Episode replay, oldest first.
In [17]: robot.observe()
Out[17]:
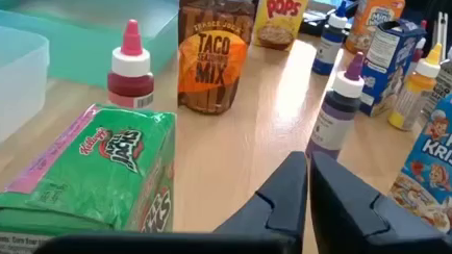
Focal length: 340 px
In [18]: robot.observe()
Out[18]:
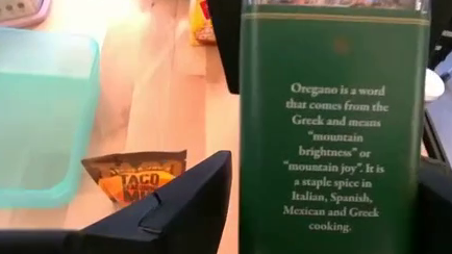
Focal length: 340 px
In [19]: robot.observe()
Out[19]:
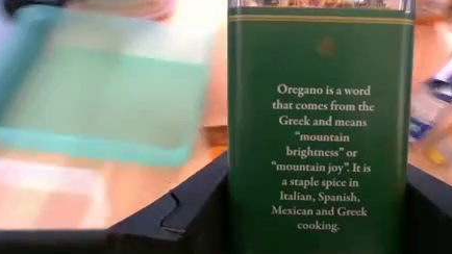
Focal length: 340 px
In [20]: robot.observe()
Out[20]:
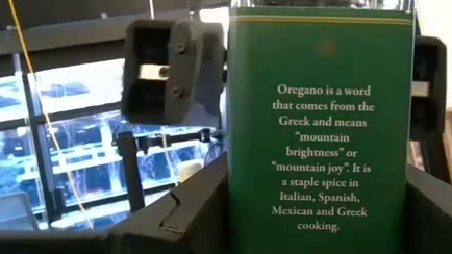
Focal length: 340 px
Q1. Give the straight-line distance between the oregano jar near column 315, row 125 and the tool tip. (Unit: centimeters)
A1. Estimated at 3.5cm.

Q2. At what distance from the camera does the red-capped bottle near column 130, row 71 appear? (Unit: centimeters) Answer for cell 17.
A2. Roughly 25.2cm from the viewpoint.

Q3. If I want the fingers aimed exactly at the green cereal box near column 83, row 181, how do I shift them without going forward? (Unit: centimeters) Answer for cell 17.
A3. I'd say 7.3cm left and 0.5cm down.

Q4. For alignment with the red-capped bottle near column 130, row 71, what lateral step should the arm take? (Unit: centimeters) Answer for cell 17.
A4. 11.8cm left to line up with the red-capped bottle near column 130, row 71.

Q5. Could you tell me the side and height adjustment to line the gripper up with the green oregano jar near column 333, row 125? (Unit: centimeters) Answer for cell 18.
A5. Shift 0.3cm right and 2.6cm up.

